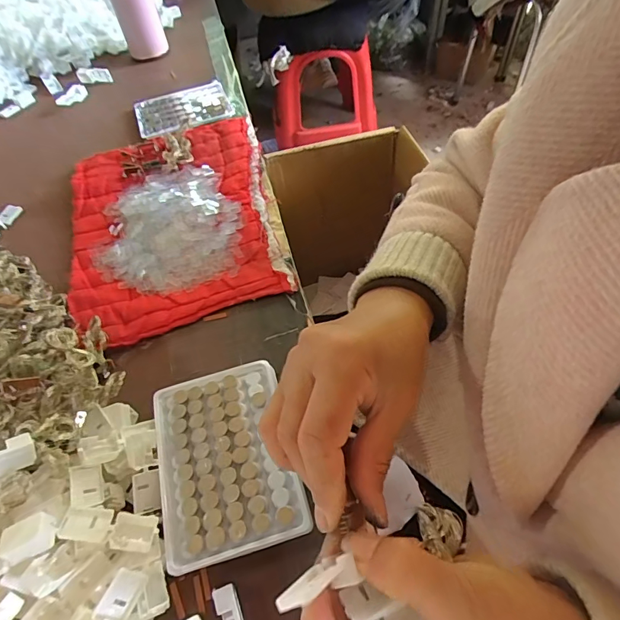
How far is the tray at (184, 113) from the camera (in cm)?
60.3
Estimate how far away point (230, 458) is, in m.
0.297
